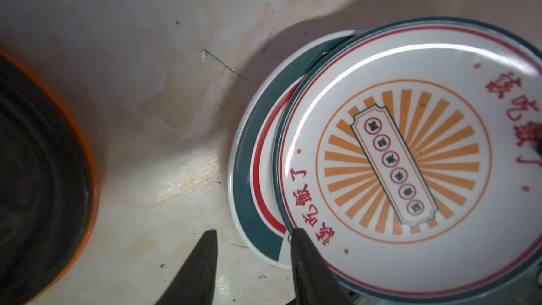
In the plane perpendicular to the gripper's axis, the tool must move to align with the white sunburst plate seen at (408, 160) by 0.116 m right and 0.001 m up.
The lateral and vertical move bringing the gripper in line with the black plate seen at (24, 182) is 0.112 m left and 0.019 m up.
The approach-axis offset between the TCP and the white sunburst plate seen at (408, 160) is 0.059 m.
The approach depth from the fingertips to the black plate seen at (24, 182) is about 0.019 m.
